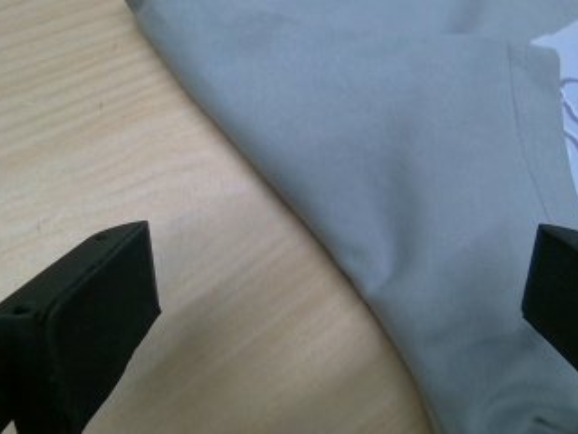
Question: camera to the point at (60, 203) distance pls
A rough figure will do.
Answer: 0.12 meters

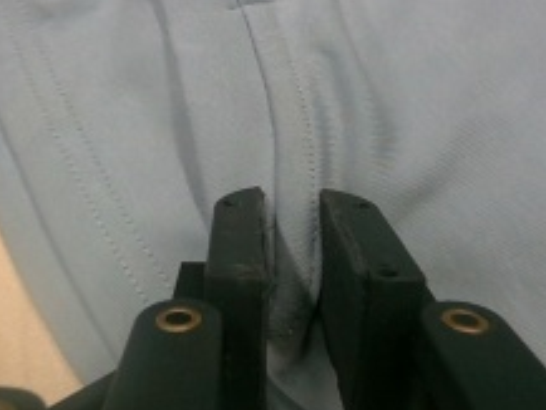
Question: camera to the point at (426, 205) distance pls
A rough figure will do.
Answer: 0.11 meters

